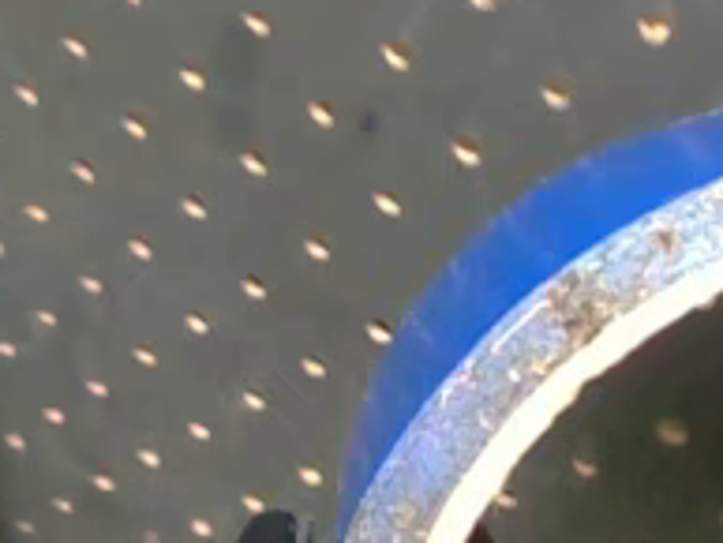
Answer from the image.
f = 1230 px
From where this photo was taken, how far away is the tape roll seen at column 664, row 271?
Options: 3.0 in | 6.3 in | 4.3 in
3.0 in
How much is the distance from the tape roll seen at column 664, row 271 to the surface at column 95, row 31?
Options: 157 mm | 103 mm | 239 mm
157 mm
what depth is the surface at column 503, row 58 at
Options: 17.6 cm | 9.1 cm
17.6 cm
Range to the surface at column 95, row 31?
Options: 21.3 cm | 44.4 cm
21.3 cm
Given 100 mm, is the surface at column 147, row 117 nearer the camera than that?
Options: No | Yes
No
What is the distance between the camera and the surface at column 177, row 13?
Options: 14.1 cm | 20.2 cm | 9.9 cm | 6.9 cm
20.2 cm
